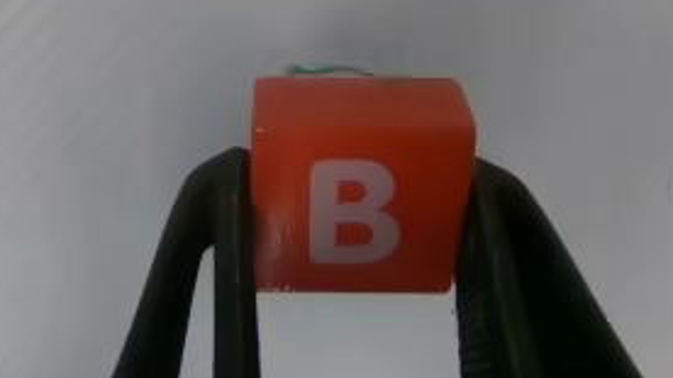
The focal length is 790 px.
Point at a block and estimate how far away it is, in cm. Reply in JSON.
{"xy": [362, 140], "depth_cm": 10.5}
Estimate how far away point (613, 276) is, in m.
0.23
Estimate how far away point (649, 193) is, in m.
0.22
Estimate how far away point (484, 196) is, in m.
0.11
